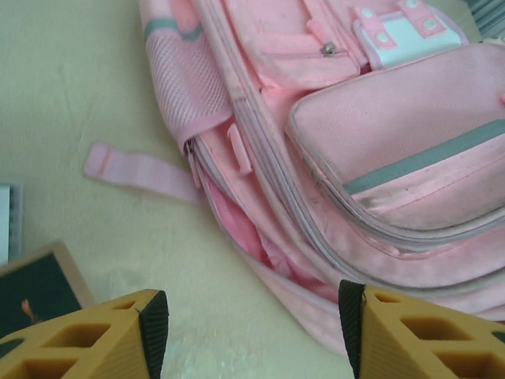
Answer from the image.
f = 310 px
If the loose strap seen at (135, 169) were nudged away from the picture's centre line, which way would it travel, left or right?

left

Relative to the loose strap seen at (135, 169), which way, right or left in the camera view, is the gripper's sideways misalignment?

right

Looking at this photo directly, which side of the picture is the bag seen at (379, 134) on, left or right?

right

